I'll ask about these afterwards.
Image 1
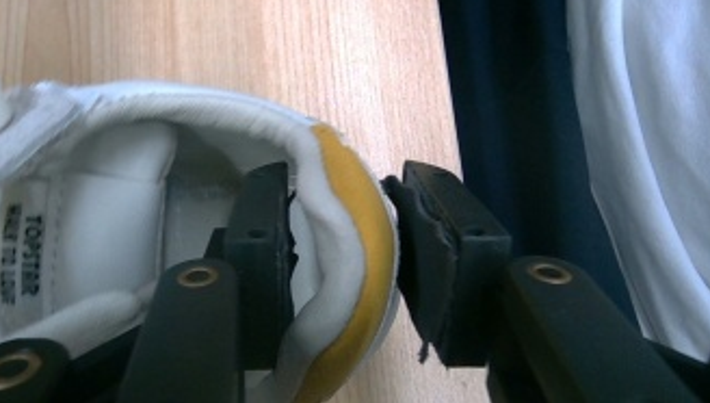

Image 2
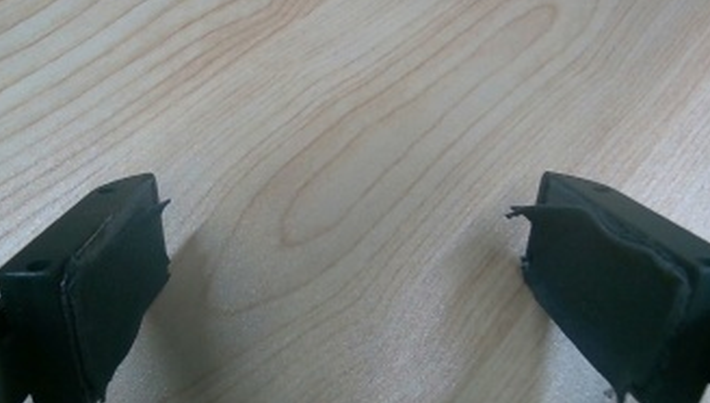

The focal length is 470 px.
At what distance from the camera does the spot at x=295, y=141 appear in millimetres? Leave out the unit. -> 116
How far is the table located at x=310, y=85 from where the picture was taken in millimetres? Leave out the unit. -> 123
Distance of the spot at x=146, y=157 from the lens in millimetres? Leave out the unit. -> 111
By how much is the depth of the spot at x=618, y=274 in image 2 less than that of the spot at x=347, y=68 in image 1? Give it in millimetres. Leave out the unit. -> 74
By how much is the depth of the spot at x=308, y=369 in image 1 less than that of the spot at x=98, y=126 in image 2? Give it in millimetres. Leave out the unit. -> 27
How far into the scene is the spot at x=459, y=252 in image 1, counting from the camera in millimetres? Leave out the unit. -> 81
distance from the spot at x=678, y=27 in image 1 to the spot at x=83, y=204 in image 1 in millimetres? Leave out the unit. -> 186
